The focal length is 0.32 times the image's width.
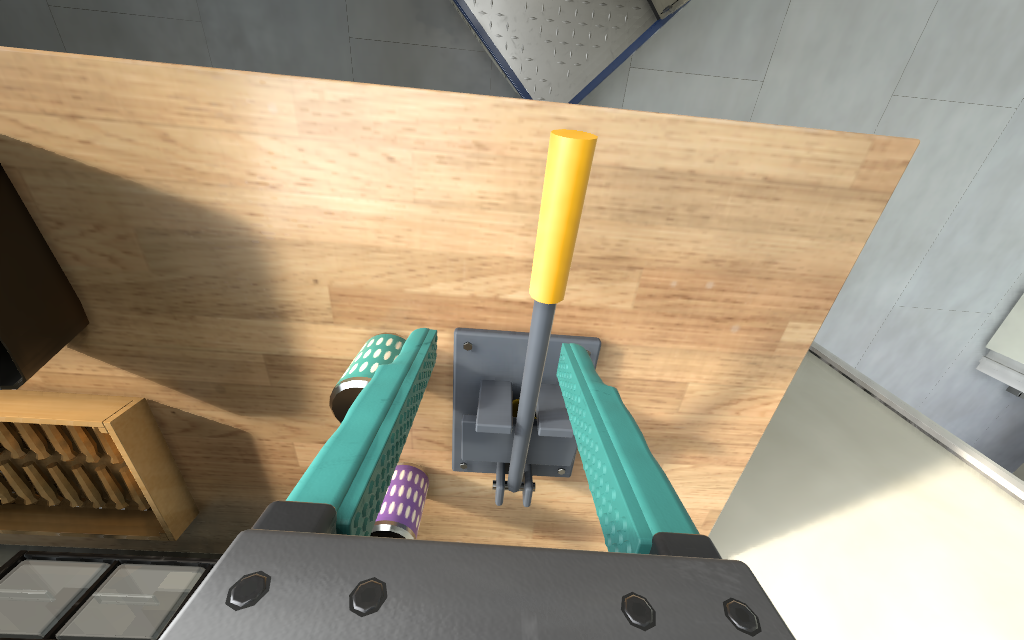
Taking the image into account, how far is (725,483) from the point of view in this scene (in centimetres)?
47.4

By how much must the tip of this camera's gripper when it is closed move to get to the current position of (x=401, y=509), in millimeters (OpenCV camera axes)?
(-115, 193, 226)

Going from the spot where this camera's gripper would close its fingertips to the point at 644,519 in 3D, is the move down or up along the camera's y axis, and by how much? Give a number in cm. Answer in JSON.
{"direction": "down", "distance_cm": 2.8}

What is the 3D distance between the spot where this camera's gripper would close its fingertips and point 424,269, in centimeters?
19.7

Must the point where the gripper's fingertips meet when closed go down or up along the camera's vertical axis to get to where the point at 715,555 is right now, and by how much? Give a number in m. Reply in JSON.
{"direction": "down", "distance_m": 0.031}

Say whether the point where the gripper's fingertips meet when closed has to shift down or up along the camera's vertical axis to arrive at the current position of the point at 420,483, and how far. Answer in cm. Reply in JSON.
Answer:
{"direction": "down", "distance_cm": 18.3}

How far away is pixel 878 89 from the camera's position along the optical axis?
3.438 feet

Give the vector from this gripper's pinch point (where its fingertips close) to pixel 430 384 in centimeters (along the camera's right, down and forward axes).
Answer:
(-8.4, 5.6, 23.1)

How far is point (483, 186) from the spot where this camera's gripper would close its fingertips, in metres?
0.19

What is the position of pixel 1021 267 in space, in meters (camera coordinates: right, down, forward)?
(1.841, -0.190, 1.298)

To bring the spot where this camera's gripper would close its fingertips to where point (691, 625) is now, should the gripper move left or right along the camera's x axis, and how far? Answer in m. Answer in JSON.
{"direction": "right", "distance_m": 0.031}

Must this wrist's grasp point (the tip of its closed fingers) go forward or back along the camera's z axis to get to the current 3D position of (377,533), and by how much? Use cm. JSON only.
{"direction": "forward", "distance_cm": 20.9}

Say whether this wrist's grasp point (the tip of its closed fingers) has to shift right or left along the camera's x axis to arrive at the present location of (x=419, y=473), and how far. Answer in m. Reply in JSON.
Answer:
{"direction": "left", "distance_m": 0.108}

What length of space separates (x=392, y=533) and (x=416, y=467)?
8.1 centimetres

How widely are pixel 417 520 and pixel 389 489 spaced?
0.05 meters

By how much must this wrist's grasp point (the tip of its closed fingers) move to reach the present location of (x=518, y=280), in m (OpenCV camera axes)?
(0.012, -0.053, 0.176)

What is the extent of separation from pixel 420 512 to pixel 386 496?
0.143 ft

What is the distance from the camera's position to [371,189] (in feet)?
1.00

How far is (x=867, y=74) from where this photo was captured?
103.1 centimetres

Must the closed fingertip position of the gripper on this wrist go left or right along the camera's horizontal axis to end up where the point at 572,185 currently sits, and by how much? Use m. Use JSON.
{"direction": "right", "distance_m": 0.039}
